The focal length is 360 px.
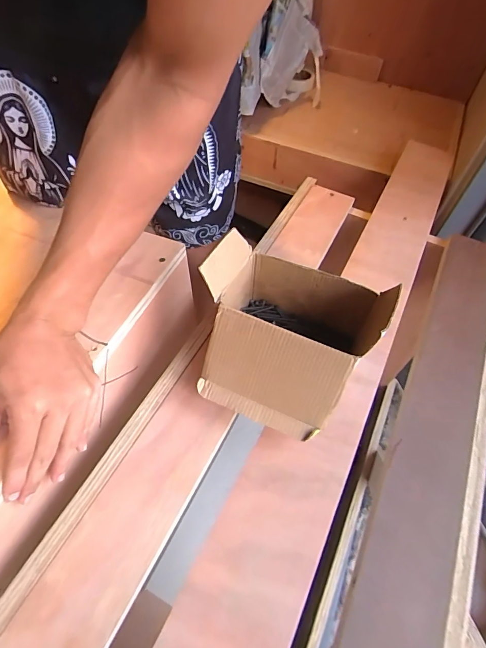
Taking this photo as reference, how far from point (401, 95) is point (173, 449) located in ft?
3.860

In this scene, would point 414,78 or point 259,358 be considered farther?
point 414,78

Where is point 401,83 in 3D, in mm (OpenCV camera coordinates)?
(480, -727, 1074)

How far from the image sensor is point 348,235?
604mm

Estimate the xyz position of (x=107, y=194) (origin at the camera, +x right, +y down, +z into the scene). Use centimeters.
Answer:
(-11.0, -10.5, 29.1)

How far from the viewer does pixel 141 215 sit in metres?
0.315

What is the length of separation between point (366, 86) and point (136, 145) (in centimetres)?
107.3

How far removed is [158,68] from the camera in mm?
258

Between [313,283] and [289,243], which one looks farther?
[289,243]

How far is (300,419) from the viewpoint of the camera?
36.2 cm

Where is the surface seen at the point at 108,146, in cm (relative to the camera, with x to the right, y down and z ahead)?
(-10.6, -14.0, 28.3)

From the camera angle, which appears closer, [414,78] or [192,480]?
[192,480]

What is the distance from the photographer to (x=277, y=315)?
0.453 meters

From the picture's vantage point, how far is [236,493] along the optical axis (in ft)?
1.175

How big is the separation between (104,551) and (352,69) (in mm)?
1272

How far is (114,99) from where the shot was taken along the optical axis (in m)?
0.277

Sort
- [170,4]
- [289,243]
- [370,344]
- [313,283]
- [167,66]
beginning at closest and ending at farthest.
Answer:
1. [170,4]
2. [167,66]
3. [370,344]
4. [313,283]
5. [289,243]

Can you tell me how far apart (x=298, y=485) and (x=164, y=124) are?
34.7 cm

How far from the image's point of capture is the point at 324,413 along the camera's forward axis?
35.5cm

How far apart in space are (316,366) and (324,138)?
2.433 feet

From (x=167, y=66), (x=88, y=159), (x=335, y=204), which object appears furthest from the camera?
(x=335, y=204)

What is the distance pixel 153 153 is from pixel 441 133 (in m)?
0.934

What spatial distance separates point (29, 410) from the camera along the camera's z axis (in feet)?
0.940
